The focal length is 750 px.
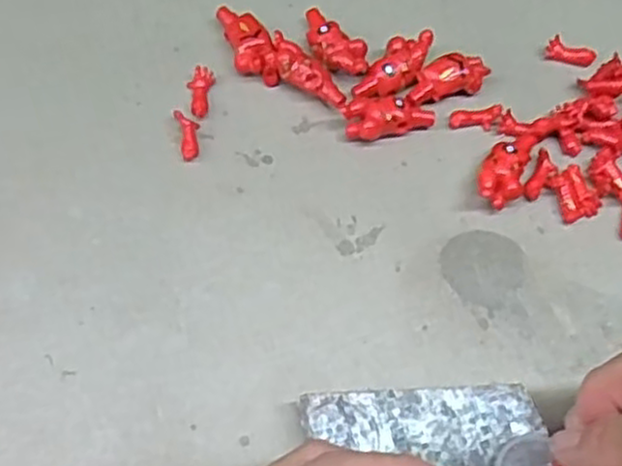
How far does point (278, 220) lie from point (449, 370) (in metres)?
0.090

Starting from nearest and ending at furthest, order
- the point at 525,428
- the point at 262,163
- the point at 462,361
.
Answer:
the point at 525,428 < the point at 462,361 < the point at 262,163

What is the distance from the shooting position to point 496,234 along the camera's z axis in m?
0.312

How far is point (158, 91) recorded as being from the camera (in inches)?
12.94

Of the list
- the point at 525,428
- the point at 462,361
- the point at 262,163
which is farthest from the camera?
the point at 262,163

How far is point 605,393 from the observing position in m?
0.236

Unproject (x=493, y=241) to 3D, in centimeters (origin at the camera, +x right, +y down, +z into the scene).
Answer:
(7.6, 0.3, 31.2)

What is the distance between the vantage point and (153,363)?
276 millimetres

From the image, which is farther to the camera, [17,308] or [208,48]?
[208,48]

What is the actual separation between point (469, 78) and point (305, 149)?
0.079 meters

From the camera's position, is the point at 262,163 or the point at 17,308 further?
the point at 262,163

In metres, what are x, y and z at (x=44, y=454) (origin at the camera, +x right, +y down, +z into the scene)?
(-0.092, 0.077, 0.257)

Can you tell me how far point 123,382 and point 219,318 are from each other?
1.69 inches

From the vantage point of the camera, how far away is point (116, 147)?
31.5 centimetres

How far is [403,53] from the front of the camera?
0.334 metres

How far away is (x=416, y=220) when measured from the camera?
313 millimetres

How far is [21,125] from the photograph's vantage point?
317mm

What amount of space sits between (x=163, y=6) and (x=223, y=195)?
10.5 cm

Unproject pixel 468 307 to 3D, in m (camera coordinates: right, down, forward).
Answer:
(0.063, 0.030, 0.300)

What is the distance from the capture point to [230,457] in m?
0.269

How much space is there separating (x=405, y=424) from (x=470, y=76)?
0.157 m

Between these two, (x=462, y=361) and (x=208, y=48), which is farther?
(x=208, y=48)
